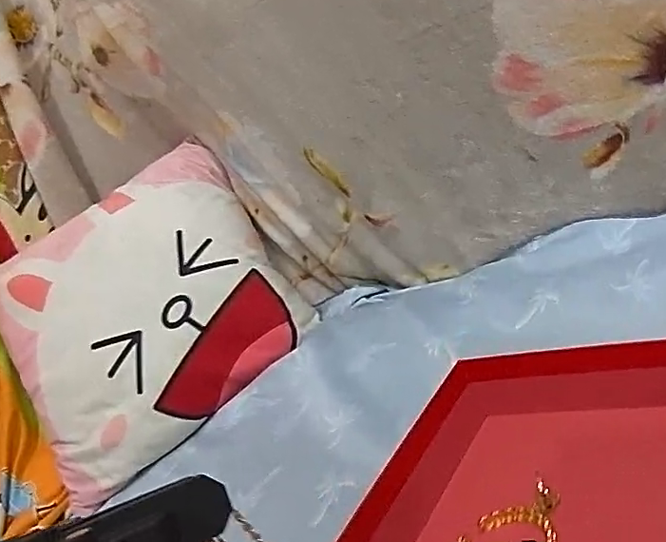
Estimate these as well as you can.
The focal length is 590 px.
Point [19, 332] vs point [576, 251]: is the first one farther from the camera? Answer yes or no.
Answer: Yes.
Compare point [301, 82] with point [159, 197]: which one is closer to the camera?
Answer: Point [301, 82].
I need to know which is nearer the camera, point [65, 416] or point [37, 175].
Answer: Point [65, 416].
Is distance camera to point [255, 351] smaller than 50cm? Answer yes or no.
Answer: No.
